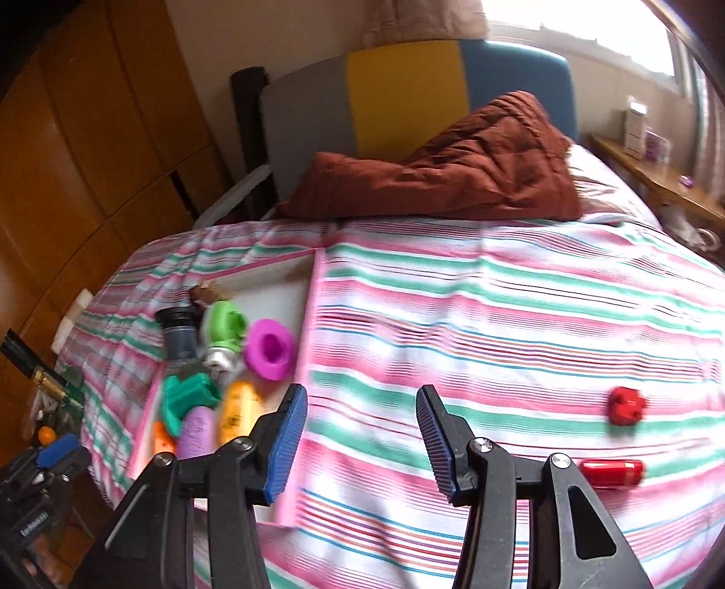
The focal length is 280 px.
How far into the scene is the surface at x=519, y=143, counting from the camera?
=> 14.0 inches
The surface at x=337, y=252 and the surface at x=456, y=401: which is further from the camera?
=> the surface at x=337, y=252
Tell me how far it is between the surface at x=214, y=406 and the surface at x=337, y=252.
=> 9.5 inches
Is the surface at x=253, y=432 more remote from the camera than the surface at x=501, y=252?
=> no
